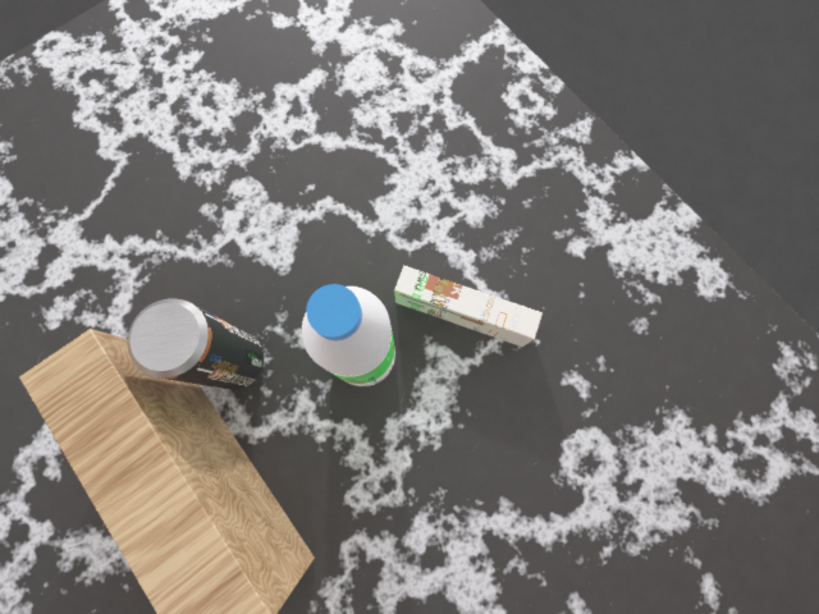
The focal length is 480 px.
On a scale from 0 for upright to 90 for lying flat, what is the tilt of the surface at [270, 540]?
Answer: 0 deg
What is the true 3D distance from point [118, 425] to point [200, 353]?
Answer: 7 centimeters
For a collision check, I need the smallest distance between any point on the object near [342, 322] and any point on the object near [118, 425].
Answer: 11 centimeters
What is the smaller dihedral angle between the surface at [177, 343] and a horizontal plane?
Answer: 0 deg
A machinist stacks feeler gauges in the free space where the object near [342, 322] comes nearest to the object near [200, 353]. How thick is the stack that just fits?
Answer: 6 centimeters
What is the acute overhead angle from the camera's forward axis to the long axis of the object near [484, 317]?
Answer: 71 deg
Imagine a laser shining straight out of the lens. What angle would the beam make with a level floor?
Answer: 77 deg
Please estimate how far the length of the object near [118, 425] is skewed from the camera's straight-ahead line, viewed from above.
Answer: 38 deg
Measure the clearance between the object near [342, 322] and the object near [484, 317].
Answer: 3 centimeters
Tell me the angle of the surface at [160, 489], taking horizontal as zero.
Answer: 0 deg
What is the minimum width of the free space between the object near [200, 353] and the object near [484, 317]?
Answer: 13 centimeters
